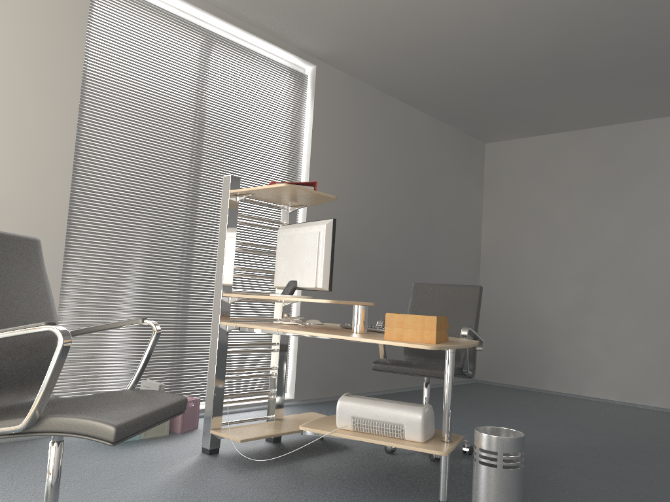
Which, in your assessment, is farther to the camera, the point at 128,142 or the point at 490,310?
the point at 490,310

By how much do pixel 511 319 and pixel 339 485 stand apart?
461 centimetres

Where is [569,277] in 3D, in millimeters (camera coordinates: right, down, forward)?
(2626, 297, 6495)

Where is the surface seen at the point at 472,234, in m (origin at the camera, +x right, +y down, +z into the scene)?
(1.69, -0.20, 7.11)

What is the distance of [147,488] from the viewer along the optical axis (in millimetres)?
2592

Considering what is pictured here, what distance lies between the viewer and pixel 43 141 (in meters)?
3.37

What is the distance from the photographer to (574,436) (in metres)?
4.26

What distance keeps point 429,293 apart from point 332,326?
0.84 meters

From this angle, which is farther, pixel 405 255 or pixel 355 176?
pixel 405 255

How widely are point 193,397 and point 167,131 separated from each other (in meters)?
1.84

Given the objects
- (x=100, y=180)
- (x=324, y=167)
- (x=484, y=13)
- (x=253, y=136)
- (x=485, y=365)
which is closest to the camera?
(x=100, y=180)

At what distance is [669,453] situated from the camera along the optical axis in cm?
392

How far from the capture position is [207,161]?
430cm

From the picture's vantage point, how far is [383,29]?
4.48m

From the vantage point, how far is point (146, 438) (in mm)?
3447

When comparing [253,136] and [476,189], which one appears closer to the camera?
[253,136]

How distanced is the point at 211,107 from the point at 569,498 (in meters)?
3.43

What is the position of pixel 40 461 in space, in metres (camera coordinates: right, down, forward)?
(-1.46, 1.05, 2.88)

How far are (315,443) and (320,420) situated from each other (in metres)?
0.74

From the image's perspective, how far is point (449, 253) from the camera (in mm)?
6710

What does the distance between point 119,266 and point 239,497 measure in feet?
6.12

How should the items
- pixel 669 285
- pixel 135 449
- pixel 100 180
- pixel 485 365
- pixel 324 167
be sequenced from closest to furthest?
1. pixel 135 449
2. pixel 100 180
3. pixel 324 167
4. pixel 669 285
5. pixel 485 365

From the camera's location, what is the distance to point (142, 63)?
3.93 m
